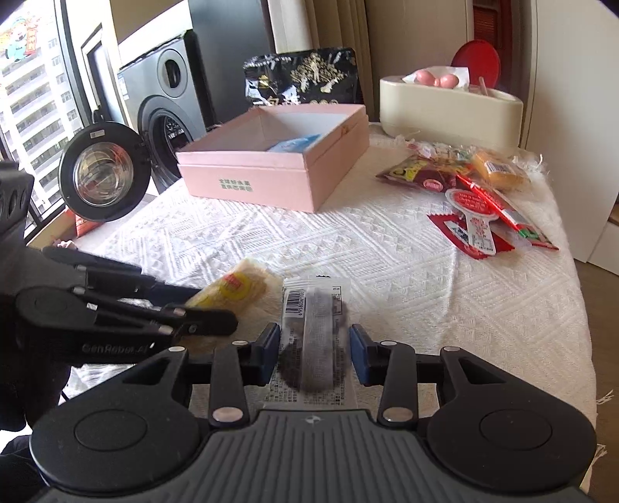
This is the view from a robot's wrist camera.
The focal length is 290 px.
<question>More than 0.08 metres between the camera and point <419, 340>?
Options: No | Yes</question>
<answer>Yes</answer>
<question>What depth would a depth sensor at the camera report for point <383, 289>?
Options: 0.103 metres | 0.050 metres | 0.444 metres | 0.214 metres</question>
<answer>0.214 metres</answer>
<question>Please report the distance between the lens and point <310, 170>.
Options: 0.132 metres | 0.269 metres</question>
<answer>0.269 metres</answer>
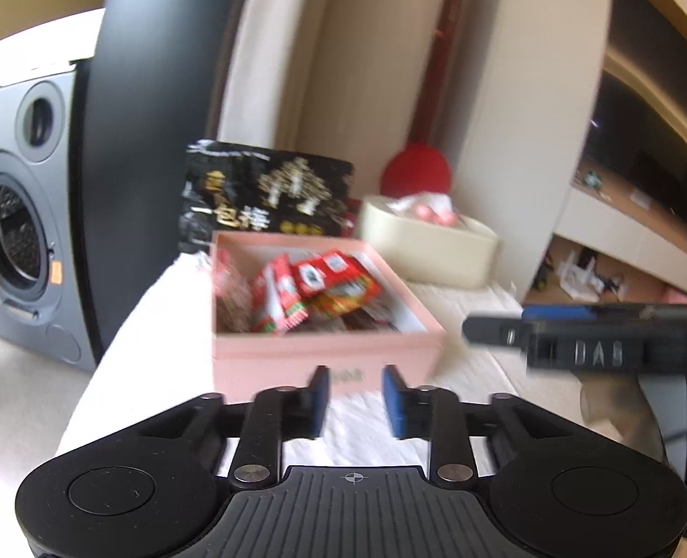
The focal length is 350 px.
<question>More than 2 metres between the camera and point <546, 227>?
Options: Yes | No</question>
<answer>No</answer>
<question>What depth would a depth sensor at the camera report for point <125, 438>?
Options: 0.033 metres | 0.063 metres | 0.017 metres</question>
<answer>0.063 metres</answer>
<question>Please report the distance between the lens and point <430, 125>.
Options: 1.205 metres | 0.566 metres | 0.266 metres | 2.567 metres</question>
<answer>1.205 metres</answer>
